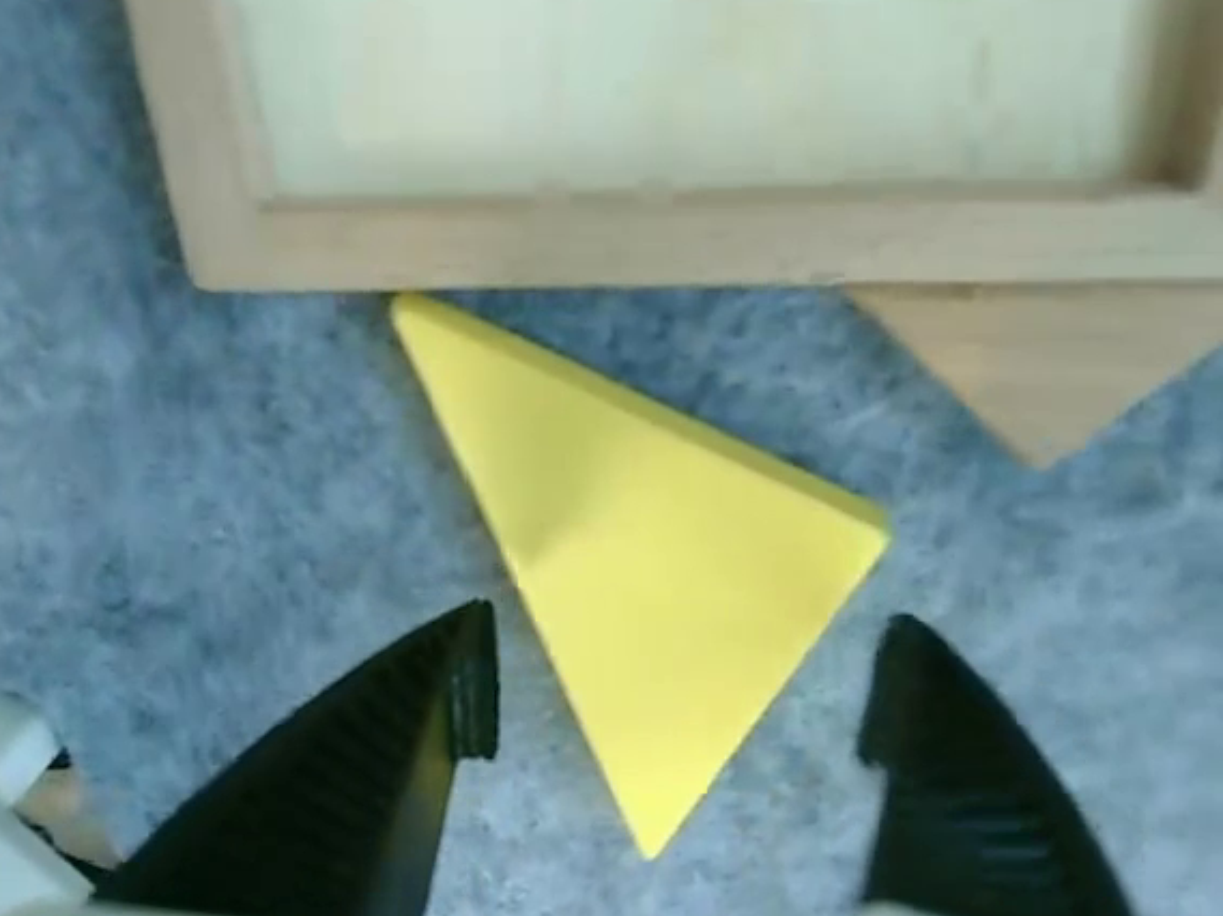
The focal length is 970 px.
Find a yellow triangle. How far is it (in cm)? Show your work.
Pixel: (680, 562)
Edges: (514, 582), (775, 460)
Size in pixels = √((775 − 514)² + (582 − 460)²) = 288 px
Actual size ≈ 3.9 cm
Depth = focal length × actual size / size in pixels = 970 × 3.9 / 288 = 13.1 cm
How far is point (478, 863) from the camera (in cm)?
17.0
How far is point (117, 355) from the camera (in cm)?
13.2
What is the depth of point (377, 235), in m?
0.114
